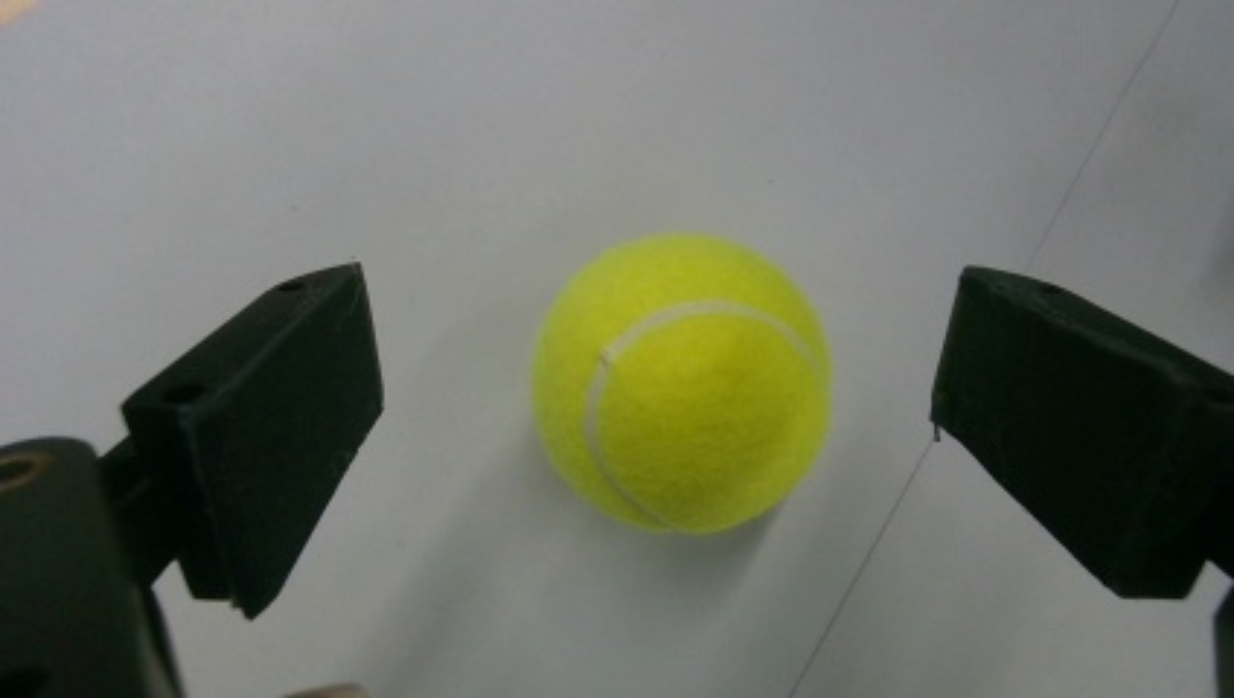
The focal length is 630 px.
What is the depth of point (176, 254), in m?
0.18
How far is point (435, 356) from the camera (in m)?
0.17
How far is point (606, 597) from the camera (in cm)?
15.8
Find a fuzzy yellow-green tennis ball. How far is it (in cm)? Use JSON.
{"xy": [682, 382], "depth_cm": 11.2}
